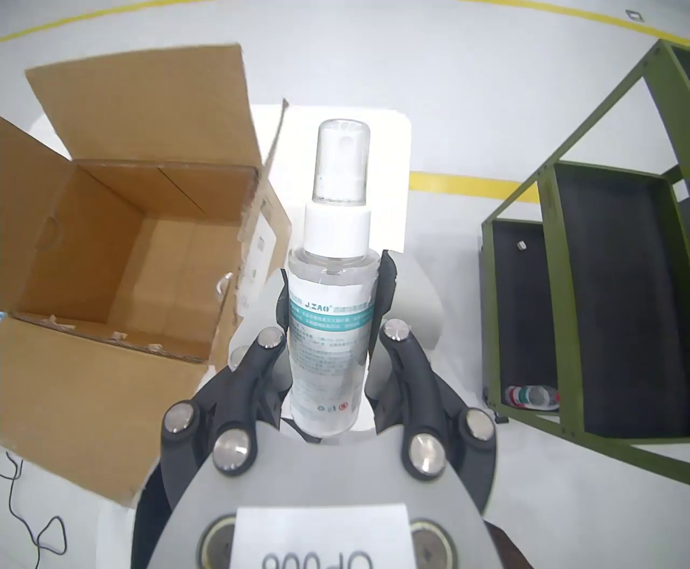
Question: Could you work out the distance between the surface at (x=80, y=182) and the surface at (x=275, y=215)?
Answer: 30.6 cm

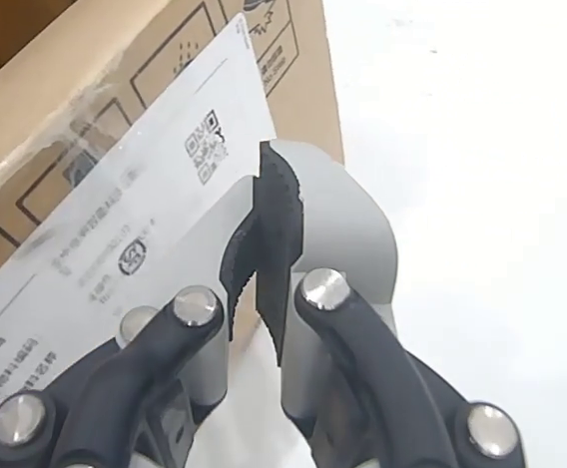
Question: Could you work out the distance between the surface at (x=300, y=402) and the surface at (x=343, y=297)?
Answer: 2.5 cm

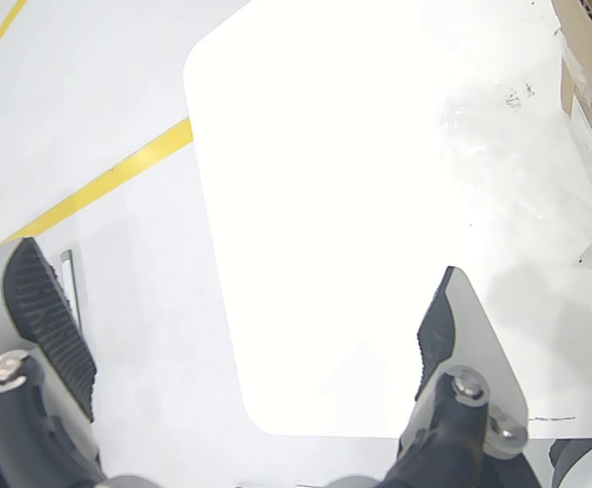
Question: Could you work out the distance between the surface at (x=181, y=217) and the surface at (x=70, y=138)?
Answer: 87.0 cm

